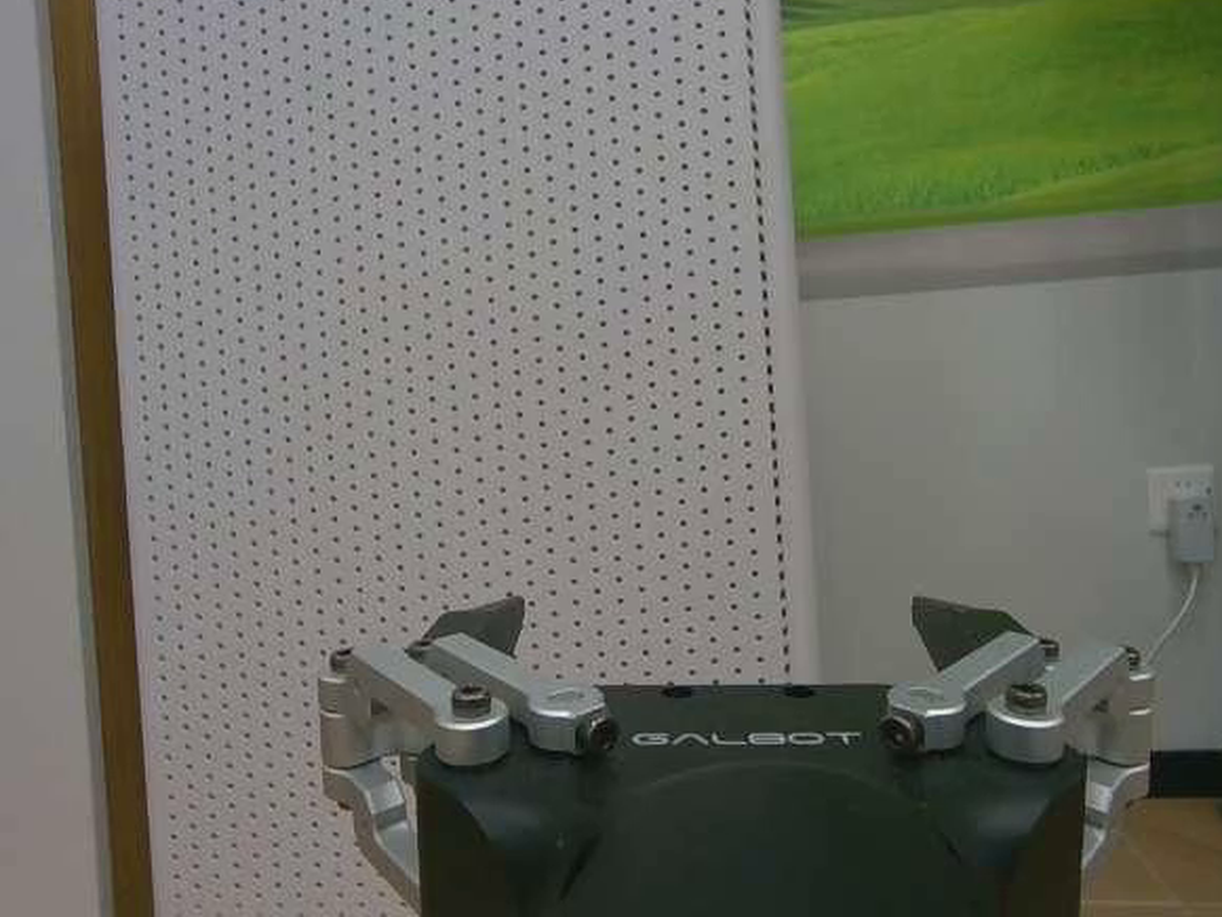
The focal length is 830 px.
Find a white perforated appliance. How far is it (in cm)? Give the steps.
Location: (443, 327)
Edges: (123, 417), (794, 377)
Span in pixels = sqrt((794 - 123)**2 + (417 - 377)**2) = 672 px
Physical span ~ 53.0 cm
Distance from the camera = focal length * physical span / span in pixels = 830 * 53.0 / 672 = 65.5 cm
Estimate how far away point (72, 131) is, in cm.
71.8
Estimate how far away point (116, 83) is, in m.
0.650
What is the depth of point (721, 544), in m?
0.612
